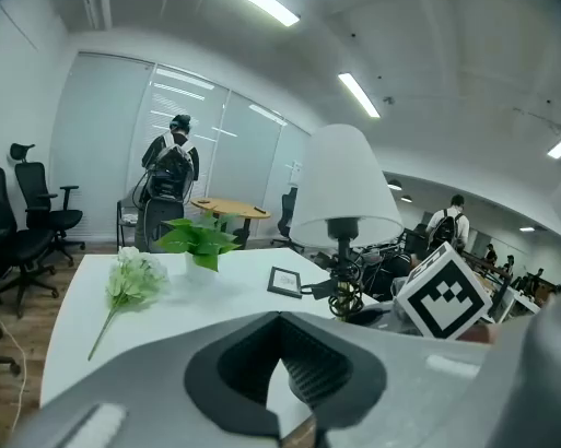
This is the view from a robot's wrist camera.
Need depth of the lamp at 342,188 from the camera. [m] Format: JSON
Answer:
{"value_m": 0.178}
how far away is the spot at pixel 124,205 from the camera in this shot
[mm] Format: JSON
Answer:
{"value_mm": 1414}
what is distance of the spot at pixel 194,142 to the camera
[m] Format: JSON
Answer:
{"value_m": 1.888}
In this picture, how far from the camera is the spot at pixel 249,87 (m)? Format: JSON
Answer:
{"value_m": 2.040}
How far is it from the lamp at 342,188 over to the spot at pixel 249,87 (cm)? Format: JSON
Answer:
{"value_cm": 277.4}
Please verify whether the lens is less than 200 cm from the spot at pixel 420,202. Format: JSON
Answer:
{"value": false}
